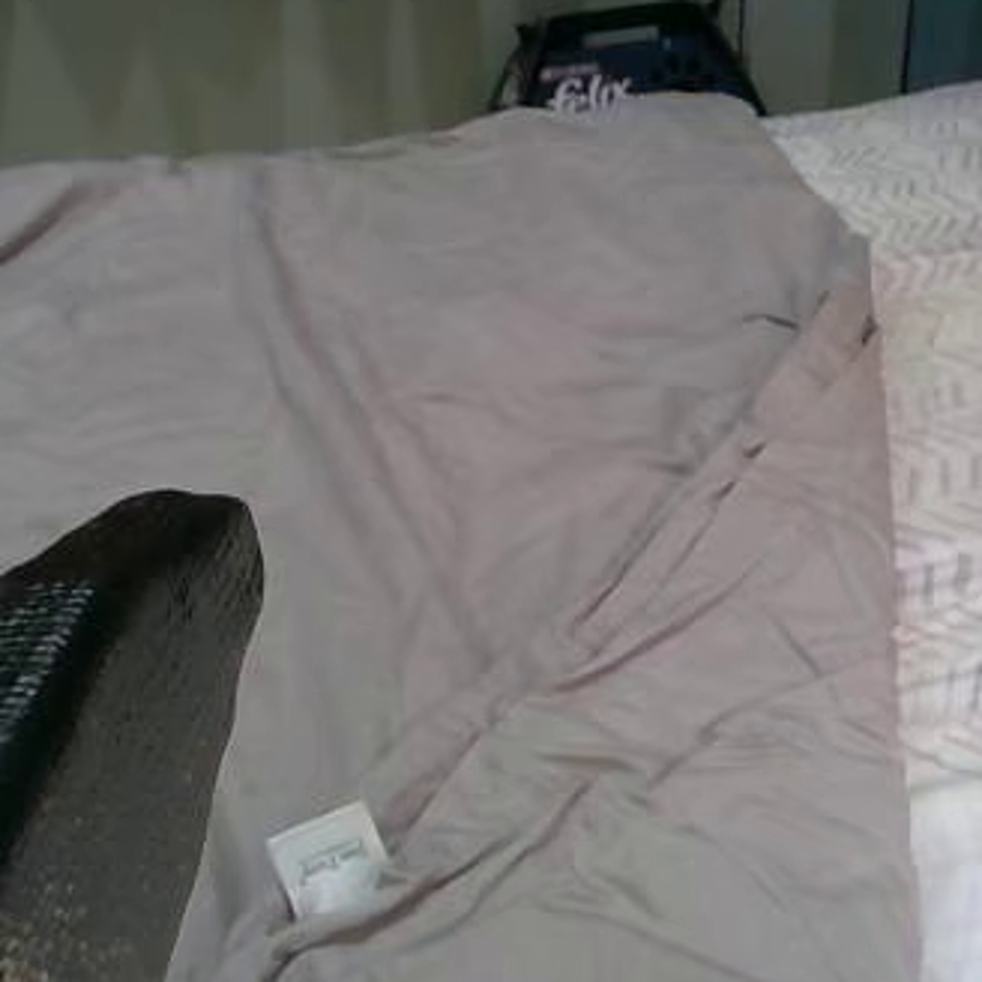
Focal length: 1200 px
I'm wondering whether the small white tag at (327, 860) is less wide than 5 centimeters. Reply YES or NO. YES
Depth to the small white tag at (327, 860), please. 40 centimeters
